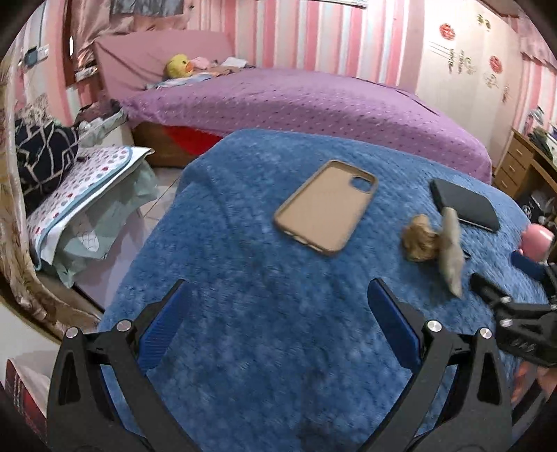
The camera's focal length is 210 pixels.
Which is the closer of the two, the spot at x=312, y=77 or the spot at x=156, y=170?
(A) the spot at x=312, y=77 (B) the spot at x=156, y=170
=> (B)
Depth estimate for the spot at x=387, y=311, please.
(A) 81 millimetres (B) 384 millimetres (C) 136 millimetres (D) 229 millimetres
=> (A)
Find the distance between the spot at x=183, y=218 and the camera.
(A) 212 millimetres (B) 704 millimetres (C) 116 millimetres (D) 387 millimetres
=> (A)
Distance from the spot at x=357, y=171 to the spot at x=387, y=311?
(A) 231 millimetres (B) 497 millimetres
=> (A)
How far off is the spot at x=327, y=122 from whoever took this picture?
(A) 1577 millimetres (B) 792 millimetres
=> (B)
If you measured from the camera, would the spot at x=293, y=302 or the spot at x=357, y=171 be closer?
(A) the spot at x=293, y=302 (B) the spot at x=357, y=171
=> (A)
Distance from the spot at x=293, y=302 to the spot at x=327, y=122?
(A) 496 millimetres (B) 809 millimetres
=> (B)
